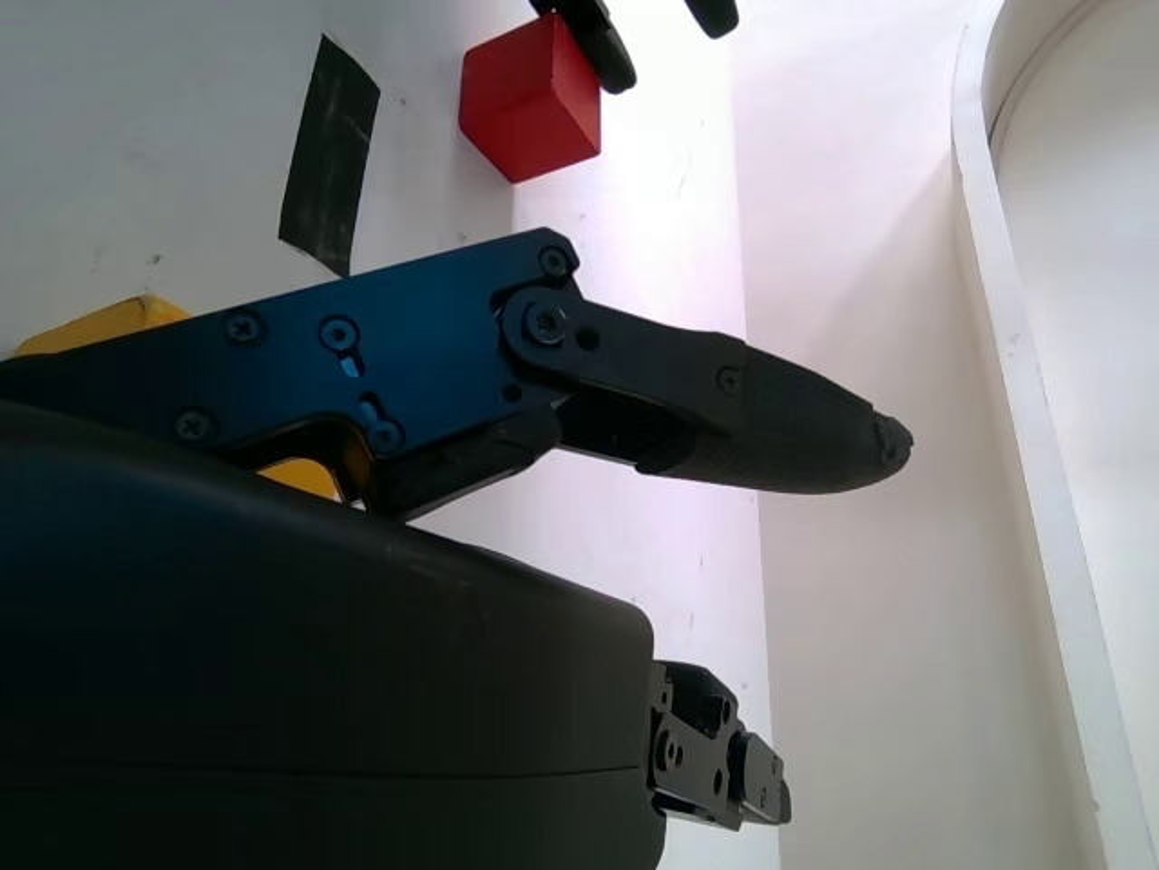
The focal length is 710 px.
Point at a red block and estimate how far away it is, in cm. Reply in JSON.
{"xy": [529, 100], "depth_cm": 28.1}
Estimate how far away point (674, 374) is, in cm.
9.1
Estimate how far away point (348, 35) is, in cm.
24.9
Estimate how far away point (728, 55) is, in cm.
76.6
